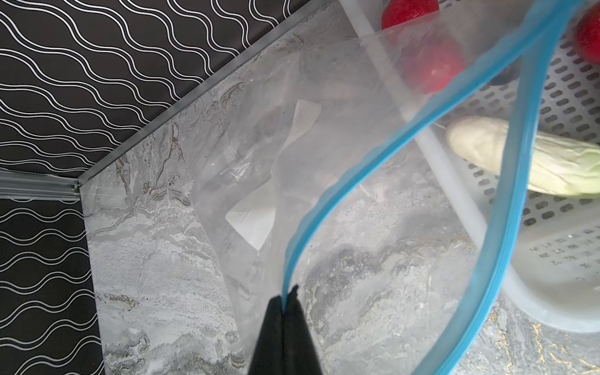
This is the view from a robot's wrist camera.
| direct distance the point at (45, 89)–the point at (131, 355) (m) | 0.405 |
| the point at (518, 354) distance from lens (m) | 0.273 |
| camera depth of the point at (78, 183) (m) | 0.547 |
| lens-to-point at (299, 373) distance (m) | 0.068 |
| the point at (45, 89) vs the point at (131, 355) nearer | point at (45, 89) |
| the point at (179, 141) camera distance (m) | 0.438 |
